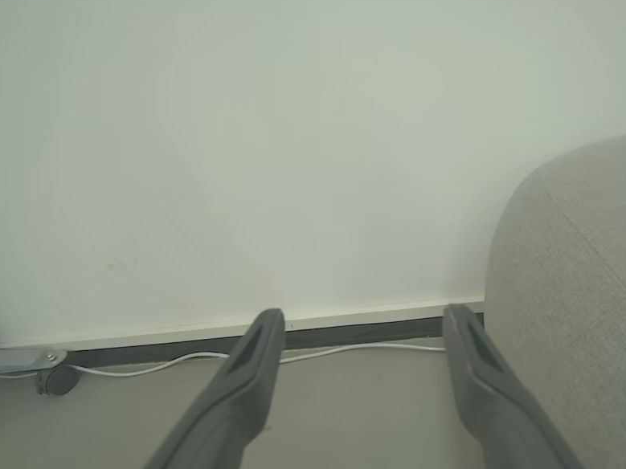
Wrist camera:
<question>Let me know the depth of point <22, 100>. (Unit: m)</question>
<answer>0.562 m</answer>
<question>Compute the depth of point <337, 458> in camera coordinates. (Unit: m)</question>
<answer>0.488 m</answer>
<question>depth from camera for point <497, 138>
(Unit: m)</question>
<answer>0.483 m</answer>
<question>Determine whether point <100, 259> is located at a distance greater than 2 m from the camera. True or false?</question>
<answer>false</answer>
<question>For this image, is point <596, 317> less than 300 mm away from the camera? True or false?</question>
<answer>true</answer>
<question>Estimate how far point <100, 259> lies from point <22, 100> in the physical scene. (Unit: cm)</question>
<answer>24.5 cm</answer>
